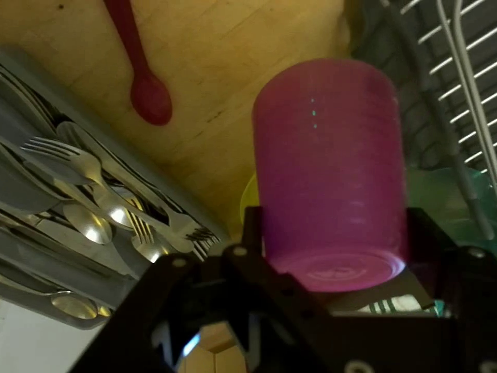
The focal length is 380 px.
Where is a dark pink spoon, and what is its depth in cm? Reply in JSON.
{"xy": [150, 98], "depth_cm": 32.8}
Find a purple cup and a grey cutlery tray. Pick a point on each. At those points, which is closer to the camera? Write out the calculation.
Purple cup: pixel (329, 156), depth: about 14.2 cm
Grey cutlery tray: pixel (82, 117), depth: about 29.1 cm
Comparison: 14.2 < 29.1
Closer: purple cup
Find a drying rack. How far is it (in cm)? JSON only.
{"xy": [477, 98], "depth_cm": 23.4}
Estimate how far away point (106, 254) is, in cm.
43.7
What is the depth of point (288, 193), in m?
0.144
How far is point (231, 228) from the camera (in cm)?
47.3
